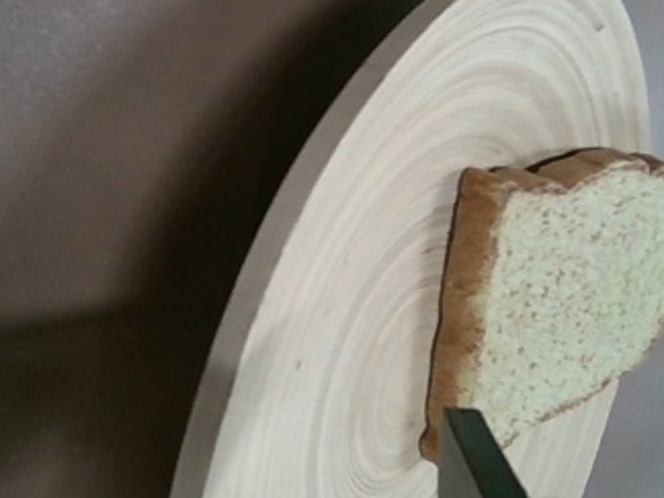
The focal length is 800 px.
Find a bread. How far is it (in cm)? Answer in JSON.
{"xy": [564, 292], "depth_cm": 31.6}
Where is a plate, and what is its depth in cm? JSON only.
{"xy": [423, 271], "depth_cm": 28.2}
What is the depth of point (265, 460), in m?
0.215
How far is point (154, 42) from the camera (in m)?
0.189
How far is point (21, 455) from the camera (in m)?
0.182
